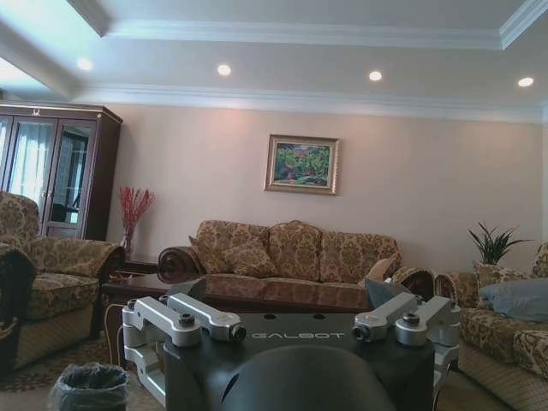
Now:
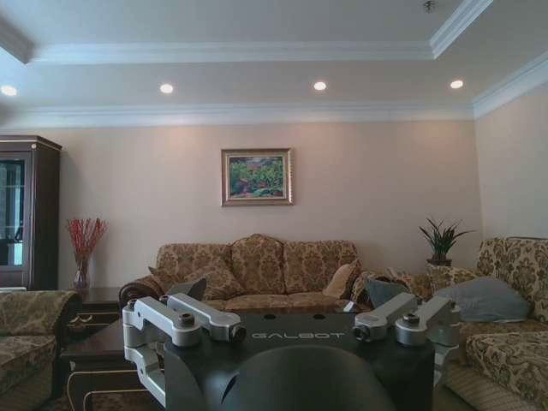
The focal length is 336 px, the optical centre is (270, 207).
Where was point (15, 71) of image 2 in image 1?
[91, 44]
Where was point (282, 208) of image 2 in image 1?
[325, 197]
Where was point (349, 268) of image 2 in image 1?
[388, 261]
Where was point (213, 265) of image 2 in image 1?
[250, 244]
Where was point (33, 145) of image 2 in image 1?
[99, 115]
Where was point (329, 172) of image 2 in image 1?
[376, 166]
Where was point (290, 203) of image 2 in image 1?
[333, 193]
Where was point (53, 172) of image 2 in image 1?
[113, 142]
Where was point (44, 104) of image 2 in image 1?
[112, 80]
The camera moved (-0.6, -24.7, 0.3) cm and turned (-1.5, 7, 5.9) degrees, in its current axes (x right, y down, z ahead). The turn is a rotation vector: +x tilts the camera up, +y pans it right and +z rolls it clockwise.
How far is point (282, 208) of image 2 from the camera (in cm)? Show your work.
Match in image 1: (325, 197)
Lens distortion: small
Without the rotation = (325, 197) rotated by (1.5, -7, -5.9) degrees = (282, 185)
Disparity in y = 185 - 208 = -23 px
Pixels from centre = 185 - 207 = -22 px
Depth = (focal length · move down - pixels from centre · move ahead) / disparity = (336 · (-24.7) - (-22) · 0.3) / (-23) = (-8299.2 - (-6.6)) / (-23) = -8292.6 / (-23) = 360.5 cm
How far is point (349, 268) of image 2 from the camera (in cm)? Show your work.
Match in image 1: (388, 261)
Lens distortion: small
Without the rotation = (388, 261) rotated by (1.5, -7, -5.9) degrees = (348, 240)
Disparity in y = 240 - 268 = -28 px
Pixels from centre = 240 - 207 = 33 px
Depth = (focal length · move down - pixels from centre · move ahead) / disparity = (336 · (-24.7) - 33 · 0.3) / (-28) = (-8299.2 - 9.9) / (-28) = -8309.1 / (-28) = 296.8 cm
